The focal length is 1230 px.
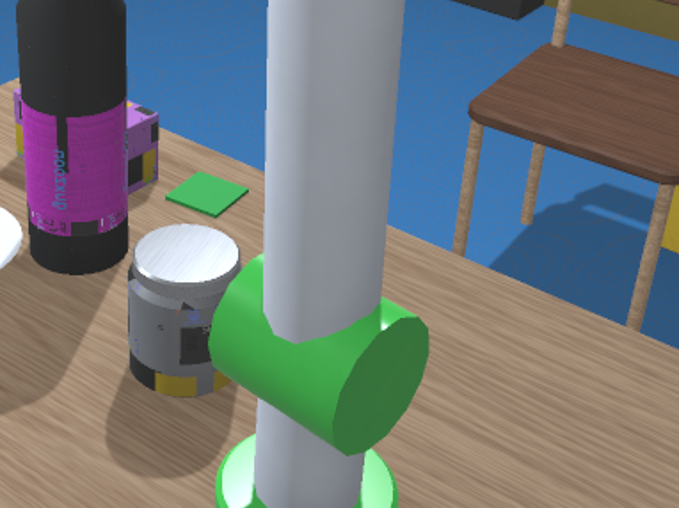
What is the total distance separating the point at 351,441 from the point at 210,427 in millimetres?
205

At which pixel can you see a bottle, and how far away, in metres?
[73,103], 0.964 metres

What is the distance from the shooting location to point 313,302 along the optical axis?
0.701 metres

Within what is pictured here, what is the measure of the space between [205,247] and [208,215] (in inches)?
9.34

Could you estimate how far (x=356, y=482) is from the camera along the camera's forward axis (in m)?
0.804

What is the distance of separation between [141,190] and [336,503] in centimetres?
47.8

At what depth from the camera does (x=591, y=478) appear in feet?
2.979

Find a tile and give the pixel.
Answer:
(207, 194)

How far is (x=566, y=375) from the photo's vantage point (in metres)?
1.001

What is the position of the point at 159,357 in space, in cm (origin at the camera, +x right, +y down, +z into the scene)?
(-13.4, 7.7, 91.4)

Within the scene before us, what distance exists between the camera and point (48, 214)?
1.026 meters

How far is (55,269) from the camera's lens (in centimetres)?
105.5

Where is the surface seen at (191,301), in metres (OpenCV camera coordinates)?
(-0.107, 0.034, 0.888)

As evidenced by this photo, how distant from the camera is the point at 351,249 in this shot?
682mm

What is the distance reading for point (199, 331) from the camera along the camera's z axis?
0.900 m
